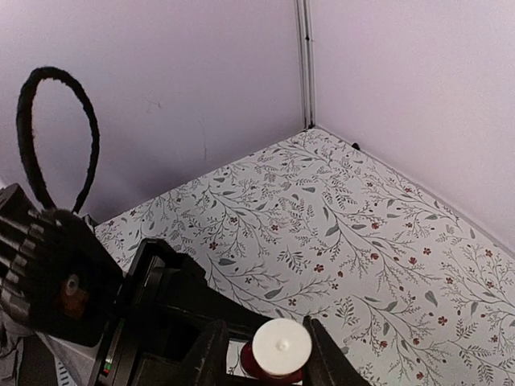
Quick sanity check: is the white cap closer than 2 cm to the end effector tips? Answer in JSON.
=> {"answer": false}
